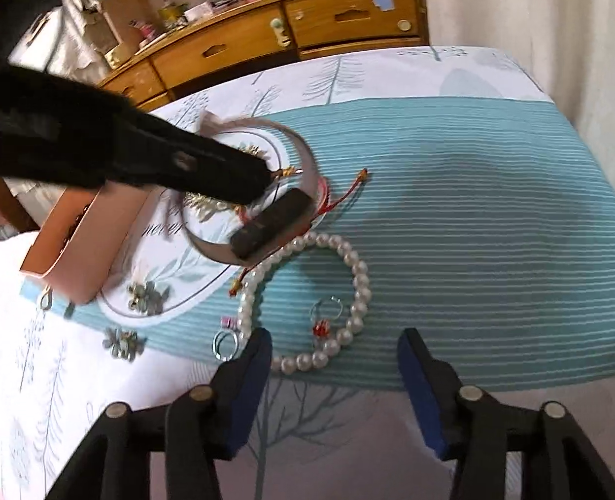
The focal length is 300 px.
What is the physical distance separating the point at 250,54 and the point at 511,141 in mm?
818

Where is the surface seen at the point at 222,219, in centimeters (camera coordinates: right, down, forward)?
(-6.0, -2.1, 20.6)

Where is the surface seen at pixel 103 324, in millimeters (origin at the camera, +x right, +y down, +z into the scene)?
(-160, 56, 191)

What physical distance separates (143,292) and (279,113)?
201 mm

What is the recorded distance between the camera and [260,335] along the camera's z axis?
0.11 m

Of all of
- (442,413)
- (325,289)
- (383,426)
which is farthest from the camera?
(325,289)

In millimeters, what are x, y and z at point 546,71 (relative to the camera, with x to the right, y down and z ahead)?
(230, -182, 188)

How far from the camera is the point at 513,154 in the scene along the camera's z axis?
0.537 feet

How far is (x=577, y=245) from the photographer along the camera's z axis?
0.12m

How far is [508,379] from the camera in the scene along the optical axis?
0.10m

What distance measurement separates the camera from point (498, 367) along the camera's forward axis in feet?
0.34

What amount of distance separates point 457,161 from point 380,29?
68.0 cm

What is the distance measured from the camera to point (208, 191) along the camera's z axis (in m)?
0.10

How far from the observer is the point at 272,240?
12.8cm

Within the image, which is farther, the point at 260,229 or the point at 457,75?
the point at 457,75

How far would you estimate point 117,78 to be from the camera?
2.715ft

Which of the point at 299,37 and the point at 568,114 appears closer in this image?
the point at 568,114

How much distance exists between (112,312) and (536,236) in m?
0.29

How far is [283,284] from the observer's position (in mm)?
161

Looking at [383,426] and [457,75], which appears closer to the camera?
[383,426]

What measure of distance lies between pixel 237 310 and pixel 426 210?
0.12m

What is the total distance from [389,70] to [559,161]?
198 mm

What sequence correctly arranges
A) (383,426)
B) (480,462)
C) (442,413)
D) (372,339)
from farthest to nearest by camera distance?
(372,339) > (383,426) > (442,413) > (480,462)
